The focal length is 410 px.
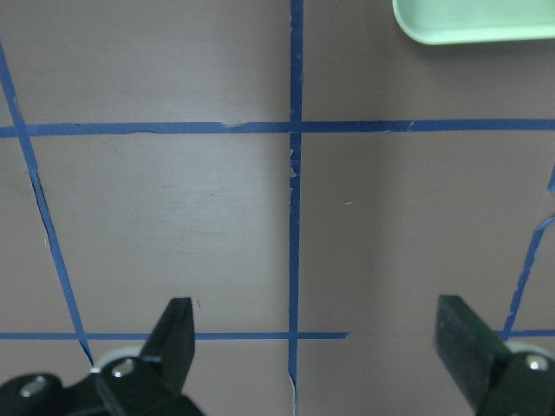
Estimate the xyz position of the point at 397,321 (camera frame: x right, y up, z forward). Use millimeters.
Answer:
(123, -125, 442)

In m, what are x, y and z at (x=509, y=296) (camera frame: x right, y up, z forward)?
(0.238, -0.095, 0.428)

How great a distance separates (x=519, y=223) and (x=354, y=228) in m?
0.159

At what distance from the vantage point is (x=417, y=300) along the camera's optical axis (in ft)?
1.410

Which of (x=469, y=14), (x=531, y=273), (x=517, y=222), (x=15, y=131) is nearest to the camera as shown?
(x=469, y=14)

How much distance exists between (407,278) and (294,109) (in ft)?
0.688

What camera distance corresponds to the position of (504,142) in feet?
1.167

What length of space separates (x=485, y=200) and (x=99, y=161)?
355 millimetres

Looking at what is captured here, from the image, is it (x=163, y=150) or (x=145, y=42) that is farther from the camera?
(x=163, y=150)

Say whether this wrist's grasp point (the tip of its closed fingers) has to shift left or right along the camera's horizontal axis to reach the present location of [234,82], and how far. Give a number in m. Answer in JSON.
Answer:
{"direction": "left", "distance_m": 0.052}

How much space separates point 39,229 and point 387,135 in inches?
13.33

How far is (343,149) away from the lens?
358mm

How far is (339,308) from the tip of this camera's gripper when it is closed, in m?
0.287

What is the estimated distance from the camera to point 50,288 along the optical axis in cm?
42.1

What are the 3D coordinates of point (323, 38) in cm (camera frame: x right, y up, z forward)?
(3.0, 13.2, 31.9)

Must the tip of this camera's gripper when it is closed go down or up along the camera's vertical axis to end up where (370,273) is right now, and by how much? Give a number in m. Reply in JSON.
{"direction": "down", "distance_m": 0.030}

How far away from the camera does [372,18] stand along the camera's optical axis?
313mm

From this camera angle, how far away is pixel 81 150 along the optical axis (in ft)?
1.171

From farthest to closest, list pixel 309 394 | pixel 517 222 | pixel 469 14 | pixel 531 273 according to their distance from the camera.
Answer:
1. pixel 309 394
2. pixel 531 273
3. pixel 517 222
4. pixel 469 14

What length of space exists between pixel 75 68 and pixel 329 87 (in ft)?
0.679

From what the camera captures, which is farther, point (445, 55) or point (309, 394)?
point (309, 394)

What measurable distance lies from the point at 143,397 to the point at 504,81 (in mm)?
356

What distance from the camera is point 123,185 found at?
1.217 ft

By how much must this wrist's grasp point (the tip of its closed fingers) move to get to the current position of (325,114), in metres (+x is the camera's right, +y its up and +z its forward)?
(0.024, 0.117, 0.185)

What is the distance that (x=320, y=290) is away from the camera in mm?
424

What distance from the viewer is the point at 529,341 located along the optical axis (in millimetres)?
454

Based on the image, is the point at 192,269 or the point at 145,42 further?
the point at 192,269
